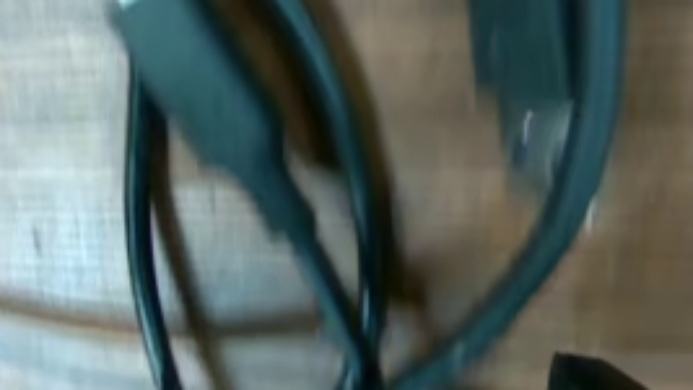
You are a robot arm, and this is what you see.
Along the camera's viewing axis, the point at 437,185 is 4.2in out.
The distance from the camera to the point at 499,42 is 3.8in.
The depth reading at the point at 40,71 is 4.4in.
